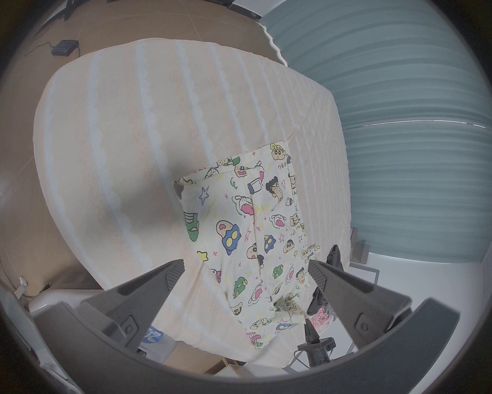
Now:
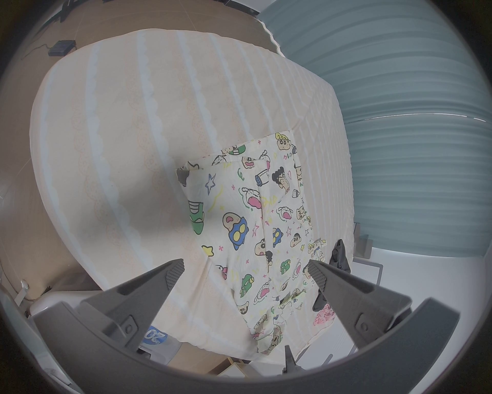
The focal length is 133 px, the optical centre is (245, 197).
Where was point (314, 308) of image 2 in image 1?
[309, 312]
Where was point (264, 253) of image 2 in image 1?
[256, 256]
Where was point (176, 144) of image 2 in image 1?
[174, 157]
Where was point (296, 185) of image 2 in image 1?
[289, 194]
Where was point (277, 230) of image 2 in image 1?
[269, 237]
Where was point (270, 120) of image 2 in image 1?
[266, 131]
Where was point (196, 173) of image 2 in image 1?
[190, 187]
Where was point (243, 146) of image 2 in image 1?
[237, 158]
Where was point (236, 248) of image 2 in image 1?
[229, 254]
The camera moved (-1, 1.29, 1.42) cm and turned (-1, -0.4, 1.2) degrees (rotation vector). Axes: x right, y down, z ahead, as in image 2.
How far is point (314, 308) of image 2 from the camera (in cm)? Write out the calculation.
Match in image 1: (309, 312)
Lens distortion: too large to triangulate
Depth by eye ≈ 55.4 cm
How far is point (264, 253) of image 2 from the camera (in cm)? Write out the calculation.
Match in image 1: (256, 256)
Lens distortion: small
Without the rotation = (256, 256) rotated by (1, 0.4, -1.2) degrees = (258, 253)
Disparity in x = 258 − 264 = -6 px, too small to triangulate
Depth by eye ≈ 25.0 cm
